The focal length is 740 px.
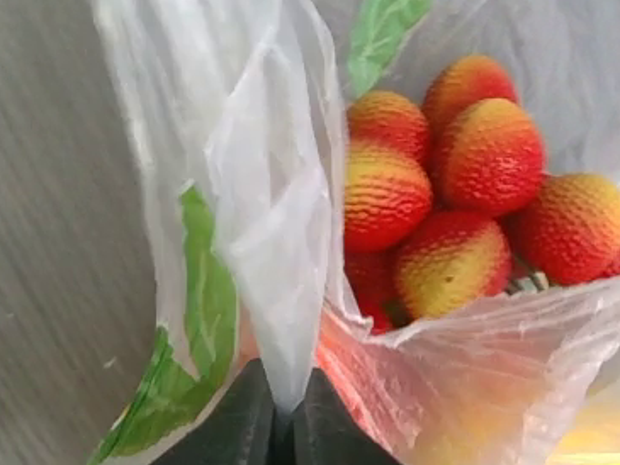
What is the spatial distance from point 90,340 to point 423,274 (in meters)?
0.100

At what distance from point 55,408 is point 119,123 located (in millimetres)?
87

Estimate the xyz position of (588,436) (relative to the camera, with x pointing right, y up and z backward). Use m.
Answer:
(0.063, -0.046, -0.163)

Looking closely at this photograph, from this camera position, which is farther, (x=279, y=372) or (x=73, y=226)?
(x=73, y=226)

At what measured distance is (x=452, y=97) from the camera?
25.8 cm

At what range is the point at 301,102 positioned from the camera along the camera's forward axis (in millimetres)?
140

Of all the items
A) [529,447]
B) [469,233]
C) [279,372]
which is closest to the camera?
[279,372]

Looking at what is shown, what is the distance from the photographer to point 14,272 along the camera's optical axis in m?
0.200

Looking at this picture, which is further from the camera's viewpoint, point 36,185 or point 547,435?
point 36,185

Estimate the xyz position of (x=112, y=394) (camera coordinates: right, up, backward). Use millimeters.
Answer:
(-59, -49, -215)

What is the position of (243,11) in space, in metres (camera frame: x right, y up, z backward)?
(-0.013, 0.041, -0.142)

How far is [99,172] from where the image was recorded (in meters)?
0.220

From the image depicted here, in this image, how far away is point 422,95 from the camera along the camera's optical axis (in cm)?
27.3

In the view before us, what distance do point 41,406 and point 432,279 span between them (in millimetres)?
118

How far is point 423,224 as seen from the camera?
0.229 metres

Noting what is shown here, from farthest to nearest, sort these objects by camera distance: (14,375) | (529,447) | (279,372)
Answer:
(14,375) > (529,447) > (279,372)

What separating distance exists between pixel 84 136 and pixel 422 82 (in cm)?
12.4

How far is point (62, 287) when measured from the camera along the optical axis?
0.683 feet

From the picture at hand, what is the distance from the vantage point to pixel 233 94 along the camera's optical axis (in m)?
0.133

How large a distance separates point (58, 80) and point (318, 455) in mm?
160

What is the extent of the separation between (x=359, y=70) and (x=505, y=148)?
0.053m

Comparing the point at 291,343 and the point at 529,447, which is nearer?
the point at 291,343

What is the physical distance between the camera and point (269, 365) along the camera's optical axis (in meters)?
0.119
